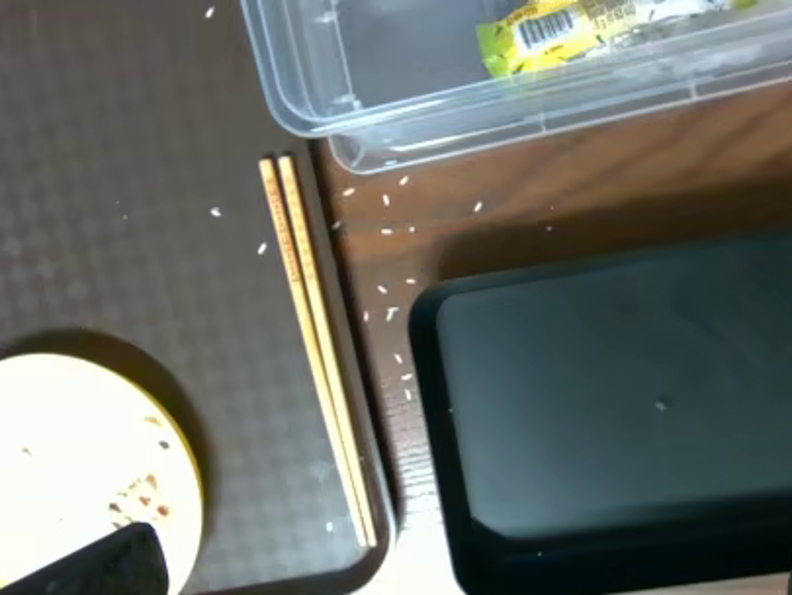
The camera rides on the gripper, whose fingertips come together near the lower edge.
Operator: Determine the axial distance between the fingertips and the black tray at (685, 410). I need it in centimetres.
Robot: 25.1
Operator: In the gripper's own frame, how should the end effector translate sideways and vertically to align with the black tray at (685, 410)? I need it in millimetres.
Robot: right: 124 and down: 115
